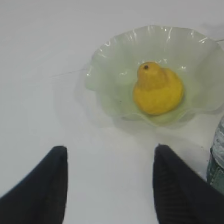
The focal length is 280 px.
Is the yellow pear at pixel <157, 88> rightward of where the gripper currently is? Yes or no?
yes
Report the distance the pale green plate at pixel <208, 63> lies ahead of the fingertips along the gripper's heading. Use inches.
~13.3 in
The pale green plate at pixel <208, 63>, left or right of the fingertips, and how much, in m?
0.160 m to the right
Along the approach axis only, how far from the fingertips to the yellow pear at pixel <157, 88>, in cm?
~26.9 cm
